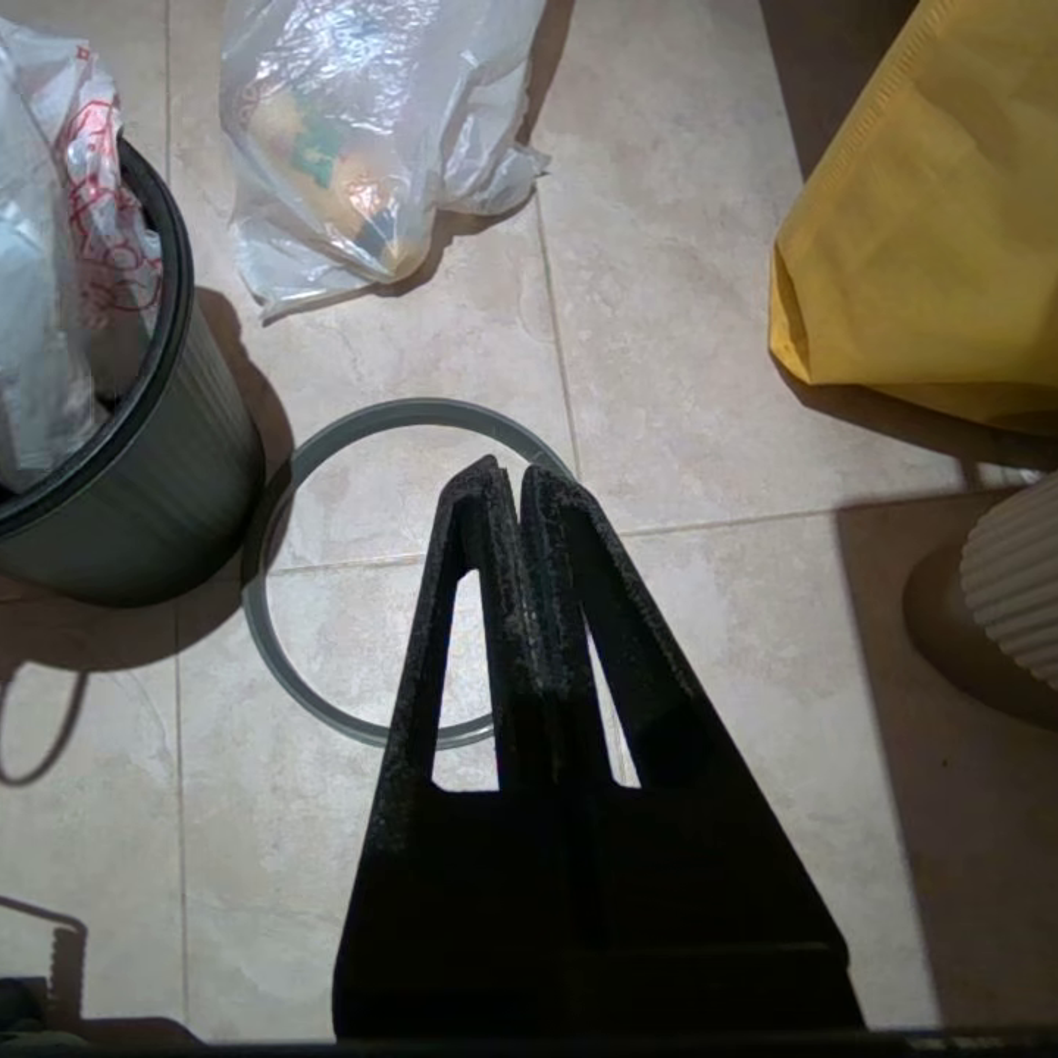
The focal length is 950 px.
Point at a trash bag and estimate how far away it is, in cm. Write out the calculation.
Location: (375, 85)
Endpoints: (234, 160), (536, 151)
Size in the image = √((536 − 234)² + (160 − 151)²) = 302 px
True size ≈ 22.9 cm
Depth = focal length × true size / size in the image = 950 × 22.9 / 302 = 72.0 cm
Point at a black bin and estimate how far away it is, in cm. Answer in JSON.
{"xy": [121, 531], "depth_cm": 51.6}
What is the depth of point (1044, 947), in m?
0.587
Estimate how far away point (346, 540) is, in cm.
68.9
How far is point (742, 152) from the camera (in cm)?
74.8
